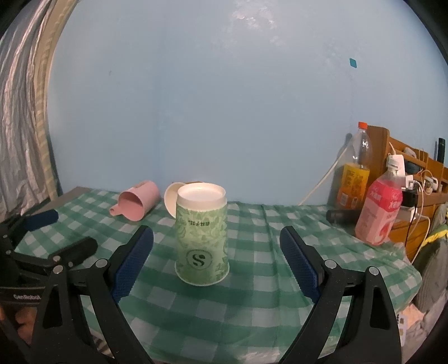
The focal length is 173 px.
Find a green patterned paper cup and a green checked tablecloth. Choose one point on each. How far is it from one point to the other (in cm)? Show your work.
Green patterned paper cup: pixel (201, 235), depth ≈ 19.2 cm
Green checked tablecloth: pixel (252, 293), depth ≈ 20.2 cm
Gap across the image ≈ 11.7 cm
Depth gap = 20.2 − 19.2 = 1.0 cm
Straight-line distance = √(gap across the image² + depth gap²) = √(11.7² + 1.0²) = 11.7 cm
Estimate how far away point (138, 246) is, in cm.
8.6
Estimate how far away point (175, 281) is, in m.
0.218
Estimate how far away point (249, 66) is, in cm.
36.0
